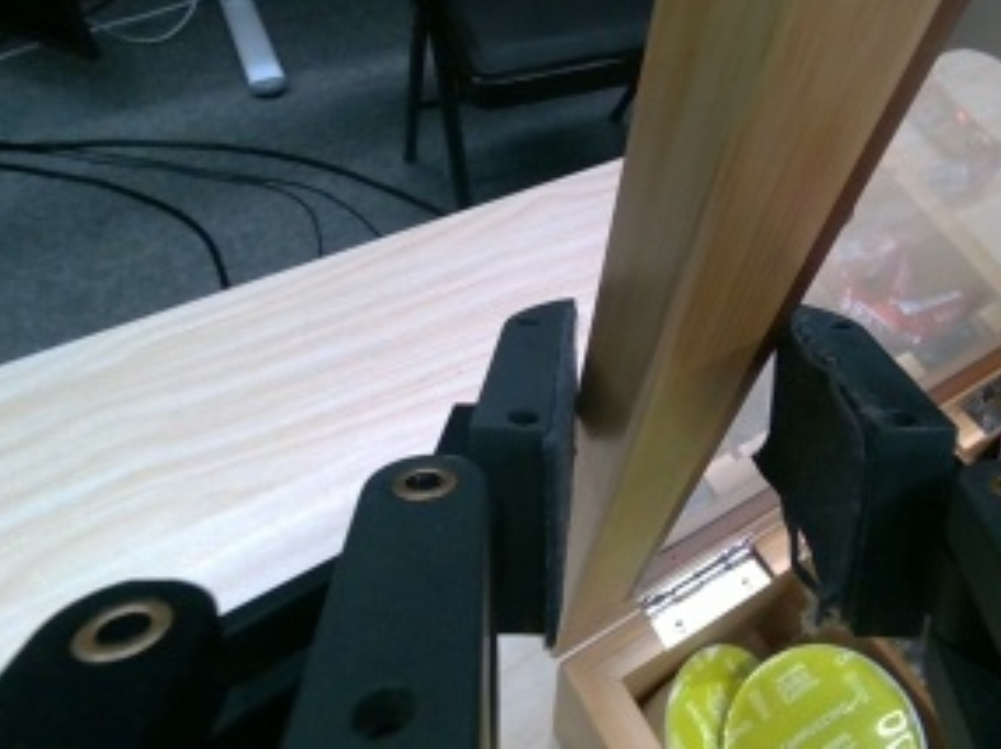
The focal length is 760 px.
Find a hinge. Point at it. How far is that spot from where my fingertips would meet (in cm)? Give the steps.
Where the fingertips would meet: pixel (677, 379), depth: about 11.4 cm
Hinge: pixel (708, 593), depth: about 21.7 cm
Ahead = object depth - fingertip depth = 21.7 - 11.4 = 10.3 cm
Right of the fingertips: about 1.8 cm
Down from the fingertips: about 6.8 cm
Total distance = sqrt(ahead^2 + right^2 + down^2) = sqrt(10.3^2 + 1.8^2 + 6.8^2) = 12.5 cm
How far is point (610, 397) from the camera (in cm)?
10.2
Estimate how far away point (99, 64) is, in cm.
153.5
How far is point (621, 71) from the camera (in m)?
0.98
